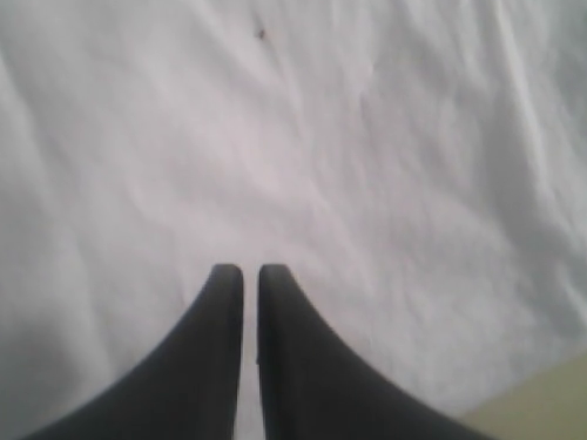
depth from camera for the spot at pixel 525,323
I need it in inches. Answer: 8.6 in.
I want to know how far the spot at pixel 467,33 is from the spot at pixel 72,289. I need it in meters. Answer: 0.149 m.
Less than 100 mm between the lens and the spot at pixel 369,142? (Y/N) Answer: N.
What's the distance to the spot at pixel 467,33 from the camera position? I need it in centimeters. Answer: 19.6 cm.
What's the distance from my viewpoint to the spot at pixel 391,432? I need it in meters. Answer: 0.068 m.
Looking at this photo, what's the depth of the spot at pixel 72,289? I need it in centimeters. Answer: 14.4 cm.
